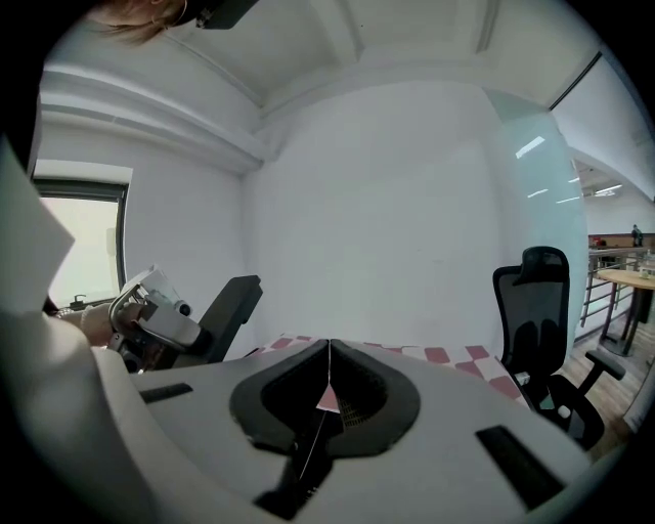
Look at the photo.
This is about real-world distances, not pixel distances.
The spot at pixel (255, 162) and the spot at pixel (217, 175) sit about 38.4 centimetres from each other.
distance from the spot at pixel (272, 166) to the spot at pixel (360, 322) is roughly 151.7 centimetres
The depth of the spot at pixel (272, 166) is 123.5 centimetres.
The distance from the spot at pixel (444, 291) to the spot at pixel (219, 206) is 190.6 centimetres.
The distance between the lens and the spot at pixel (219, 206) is 121.7 centimetres.
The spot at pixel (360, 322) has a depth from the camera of 106.5 centimetres.
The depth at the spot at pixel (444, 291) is 82.7 centimetres.
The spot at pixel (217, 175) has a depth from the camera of 116.2 centimetres.
